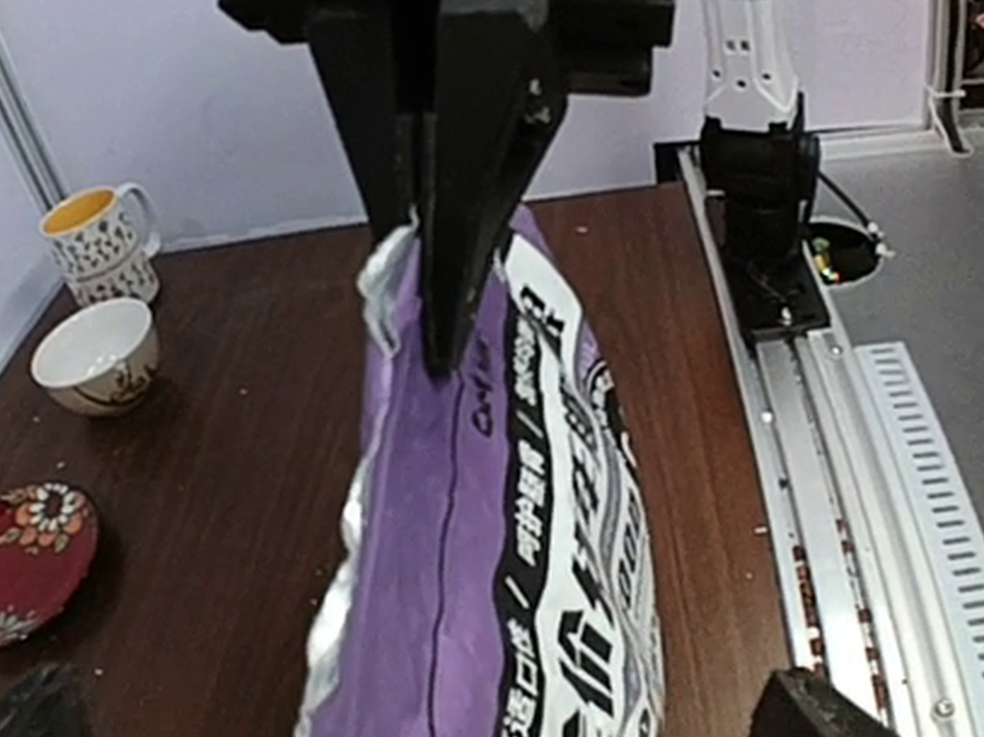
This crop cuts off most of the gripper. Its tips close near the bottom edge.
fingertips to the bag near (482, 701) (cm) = 5.0
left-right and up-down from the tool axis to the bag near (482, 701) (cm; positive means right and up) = [1.1, -3.6]
